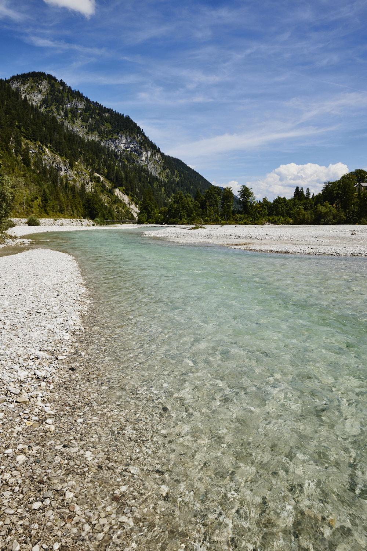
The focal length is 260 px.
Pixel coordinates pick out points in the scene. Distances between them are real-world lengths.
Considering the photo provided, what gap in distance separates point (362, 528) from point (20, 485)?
4651mm

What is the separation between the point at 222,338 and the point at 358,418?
414 centimetres

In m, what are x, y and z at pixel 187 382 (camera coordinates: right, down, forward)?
(0.10, 2.62, 6.43)

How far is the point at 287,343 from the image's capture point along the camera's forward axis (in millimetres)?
8375

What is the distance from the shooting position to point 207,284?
50.9ft

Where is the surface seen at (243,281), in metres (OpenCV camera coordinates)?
(3.59, 0.36, 15.89)

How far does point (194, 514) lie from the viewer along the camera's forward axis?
350 centimetres

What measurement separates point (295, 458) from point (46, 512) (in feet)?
12.4

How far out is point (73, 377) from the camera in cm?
643

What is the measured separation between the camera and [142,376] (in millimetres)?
6633

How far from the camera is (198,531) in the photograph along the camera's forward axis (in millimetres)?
3297

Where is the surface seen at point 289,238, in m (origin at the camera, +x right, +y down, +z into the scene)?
(16.57, -5.77, 41.28)

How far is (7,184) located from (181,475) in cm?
3644

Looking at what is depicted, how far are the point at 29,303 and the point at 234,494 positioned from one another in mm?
9705

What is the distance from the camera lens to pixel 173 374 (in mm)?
6762

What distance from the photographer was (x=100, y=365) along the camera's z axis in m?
7.03

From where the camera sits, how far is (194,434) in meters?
4.88

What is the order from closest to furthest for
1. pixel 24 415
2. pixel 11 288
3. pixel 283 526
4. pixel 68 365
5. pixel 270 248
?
1. pixel 283 526
2. pixel 24 415
3. pixel 68 365
4. pixel 11 288
5. pixel 270 248

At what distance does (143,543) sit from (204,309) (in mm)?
8517

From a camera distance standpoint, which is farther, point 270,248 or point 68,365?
point 270,248

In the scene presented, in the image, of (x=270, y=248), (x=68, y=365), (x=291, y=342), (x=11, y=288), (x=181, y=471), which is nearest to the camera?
(x=181, y=471)

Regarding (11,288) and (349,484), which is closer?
(349,484)
